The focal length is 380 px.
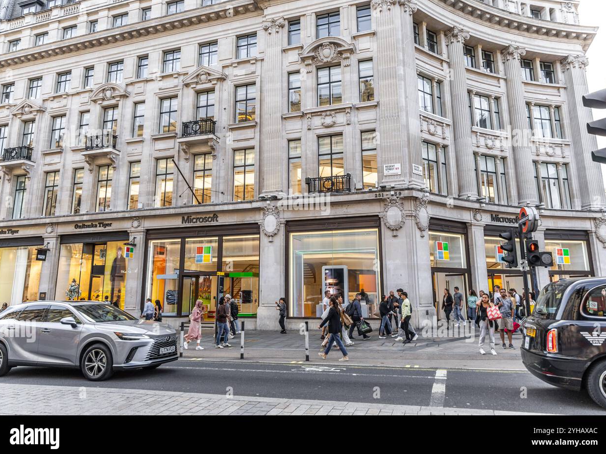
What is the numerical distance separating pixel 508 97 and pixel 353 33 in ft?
39.2

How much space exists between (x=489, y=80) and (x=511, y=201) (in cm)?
832

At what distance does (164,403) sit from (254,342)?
379 inches

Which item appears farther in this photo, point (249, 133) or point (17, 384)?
point (249, 133)

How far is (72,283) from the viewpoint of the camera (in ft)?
78.2

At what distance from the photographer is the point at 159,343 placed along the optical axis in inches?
350

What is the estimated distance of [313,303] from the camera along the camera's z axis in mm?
19833

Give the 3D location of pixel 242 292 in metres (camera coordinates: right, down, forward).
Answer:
(-3.41, 3.72, 21.29)

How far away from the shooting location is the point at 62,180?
26122mm

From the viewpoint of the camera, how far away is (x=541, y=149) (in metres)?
25.4

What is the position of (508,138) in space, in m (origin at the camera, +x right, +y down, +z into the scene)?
(13.50, -5.85, 24.71)

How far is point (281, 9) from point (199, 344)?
1983 cm

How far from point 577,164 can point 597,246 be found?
5729 mm

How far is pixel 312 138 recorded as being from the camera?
833 inches

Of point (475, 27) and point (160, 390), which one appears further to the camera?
point (475, 27)

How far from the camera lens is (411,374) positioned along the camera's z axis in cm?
887

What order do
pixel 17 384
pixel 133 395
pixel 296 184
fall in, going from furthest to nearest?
pixel 296 184 → pixel 17 384 → pixel 133 395

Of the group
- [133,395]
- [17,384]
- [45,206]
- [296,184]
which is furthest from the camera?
[45,206]

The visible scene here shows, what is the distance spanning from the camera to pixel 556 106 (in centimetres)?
2653

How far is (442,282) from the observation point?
20409 millimetres

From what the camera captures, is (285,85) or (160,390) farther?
(285,85)

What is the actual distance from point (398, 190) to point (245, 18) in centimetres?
1522

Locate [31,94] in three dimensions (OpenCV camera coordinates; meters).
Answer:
(-21.17, -10.35, 29.28)
